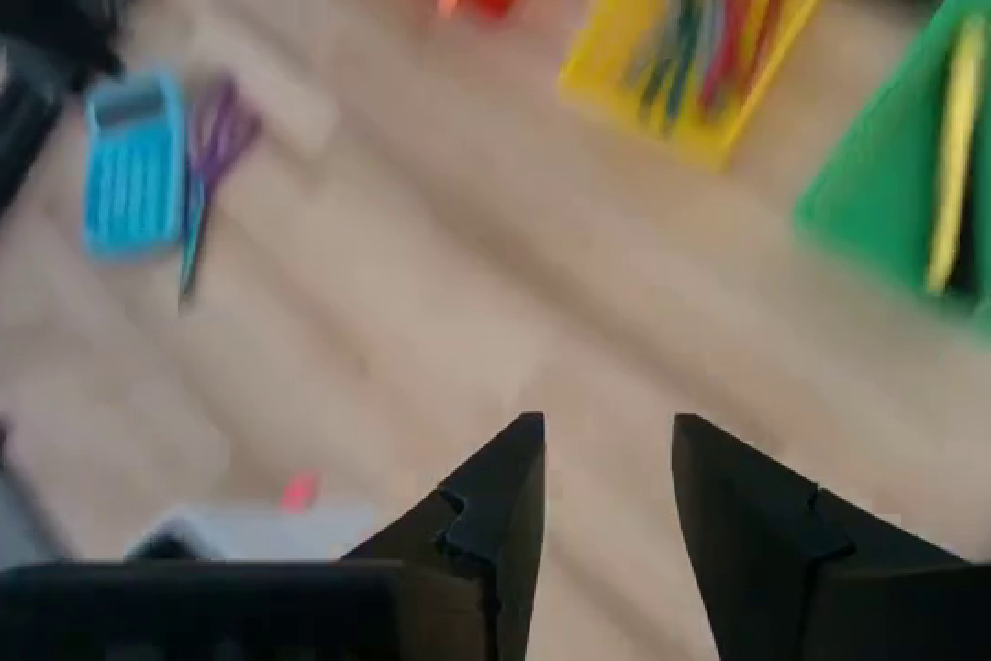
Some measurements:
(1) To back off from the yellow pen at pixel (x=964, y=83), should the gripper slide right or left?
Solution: left
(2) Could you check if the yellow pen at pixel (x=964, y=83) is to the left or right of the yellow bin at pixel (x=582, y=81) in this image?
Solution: right
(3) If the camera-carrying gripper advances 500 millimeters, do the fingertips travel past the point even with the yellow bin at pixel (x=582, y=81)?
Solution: yes
